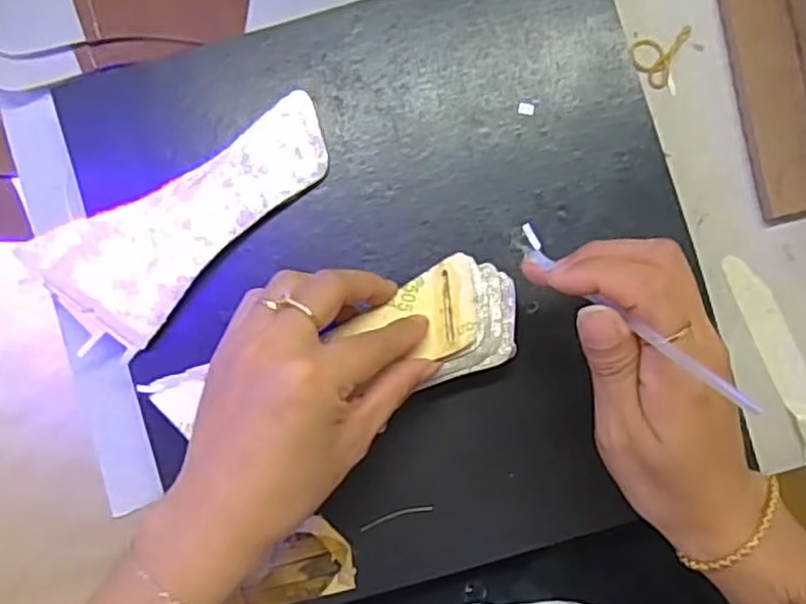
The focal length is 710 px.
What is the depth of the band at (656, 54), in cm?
39.0
